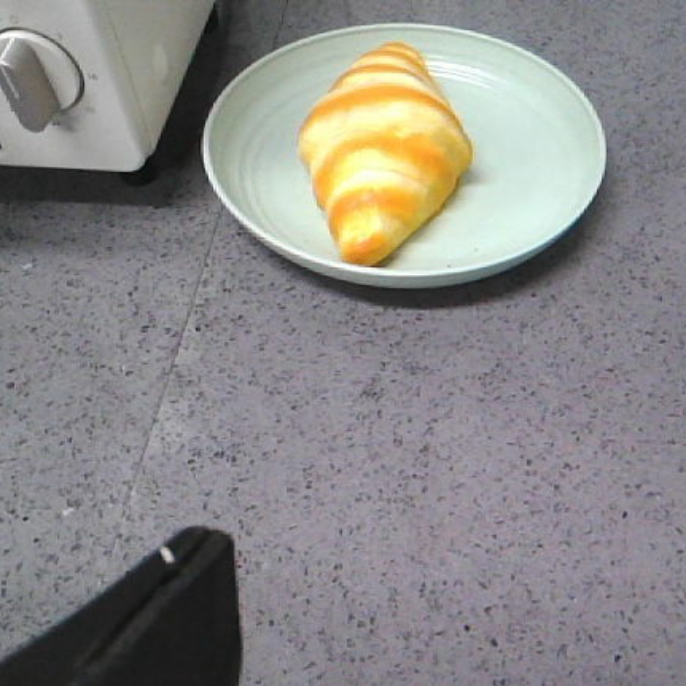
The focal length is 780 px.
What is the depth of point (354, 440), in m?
0.313
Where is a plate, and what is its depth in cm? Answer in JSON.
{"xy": [535, 131], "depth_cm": 42.3}
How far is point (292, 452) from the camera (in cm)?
30.9
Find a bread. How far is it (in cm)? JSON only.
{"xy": [385, 150], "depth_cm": 35.7}
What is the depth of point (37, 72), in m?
0.315
